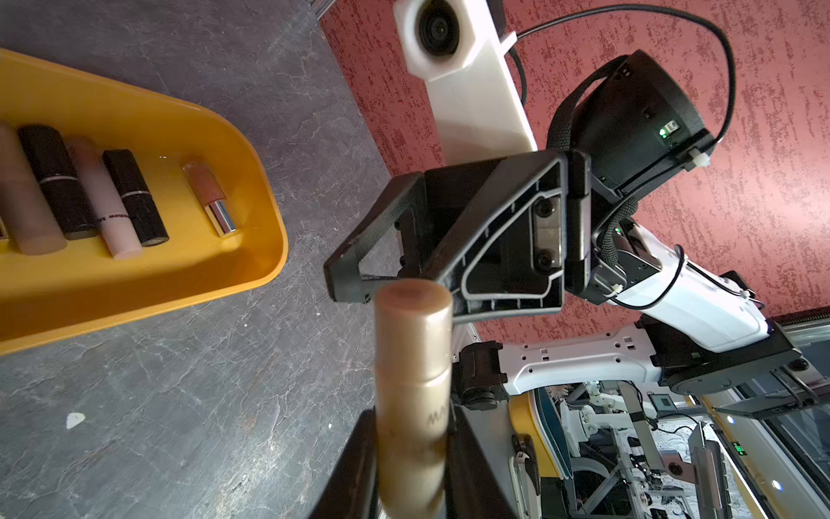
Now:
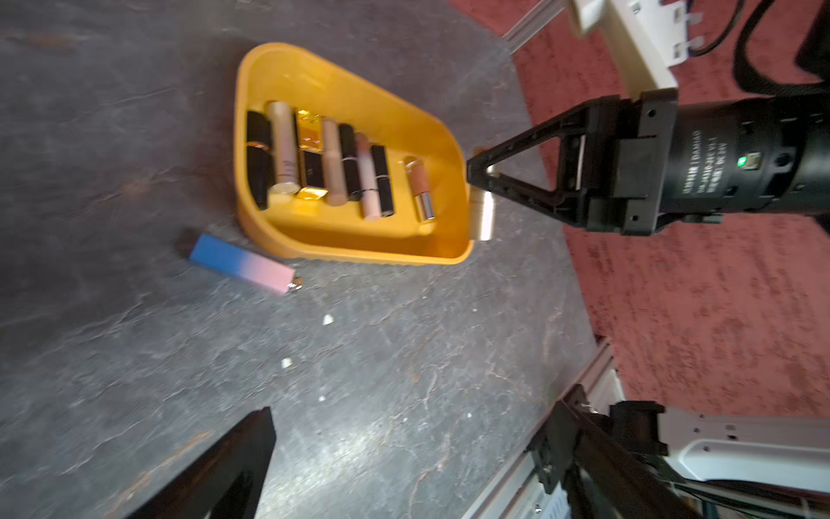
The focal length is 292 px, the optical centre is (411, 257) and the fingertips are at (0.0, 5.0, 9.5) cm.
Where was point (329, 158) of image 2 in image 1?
[6, 184]
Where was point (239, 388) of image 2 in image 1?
out of view
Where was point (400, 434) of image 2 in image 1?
[239, 498]
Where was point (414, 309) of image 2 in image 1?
[232, 345]
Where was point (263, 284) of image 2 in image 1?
out of view
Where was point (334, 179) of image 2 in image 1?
[26, 215]
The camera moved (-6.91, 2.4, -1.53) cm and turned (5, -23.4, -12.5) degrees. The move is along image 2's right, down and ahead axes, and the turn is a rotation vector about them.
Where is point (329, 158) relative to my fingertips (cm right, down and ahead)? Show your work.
Match in image 1: (6, 184)
Lens distortion: small
With the camera's turn undone = (6, 184) rotated by (-5, 23.4, 12.5) degrees = (253, 182)
Disparity in x = 253 − 329 = -76 px
Pixels from centre = 253 − 411 = -158 px
Depth = (focal length × move right − pixels from centre × move ahead) ÷ disparity = (292 × (-6.91) − (-158) × (-1.53)) ÷ (-76) = (-2017.72 − 241.74) ÷ (-76) = -2259.46 ÷ (-76) = 29.7 cm
Right of the camera ≈ -8.4 cm
Down from the camera ≈ -9.4 cm
From the fingertips = (right, down, depth) − fingertips = (-8.4, -9.4, 29.7) − (0.0, 5.0, 9.5) = (-8.4, -14.4, 20.2) cm
Between the fingers? no
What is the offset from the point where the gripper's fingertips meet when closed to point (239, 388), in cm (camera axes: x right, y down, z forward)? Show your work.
Match in image 1: out of view, so can't triangulate
Estimated depth ≈ 22.1 cm
Right of the camera ≈ -13.1 cm
Down from the camera ≈ 9.3 cm
From the fingertips = (right, down, depth) − fingertips = (-13.1, 9.3, 22.1) − (0.0, 5.0, 9.5) = (-13.1, 4.3, 12.6) cm
Between the fingers? no
